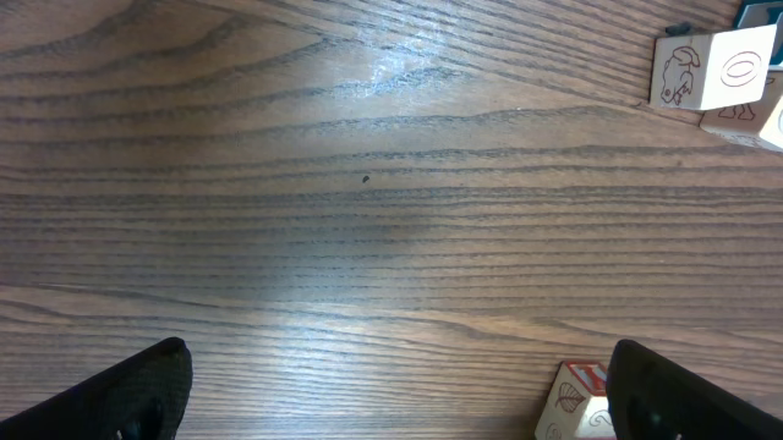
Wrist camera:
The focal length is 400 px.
Q1. distance from fingertips to the cream cube at (x=711, y=66)? (in m)
A1. 0.176 meters

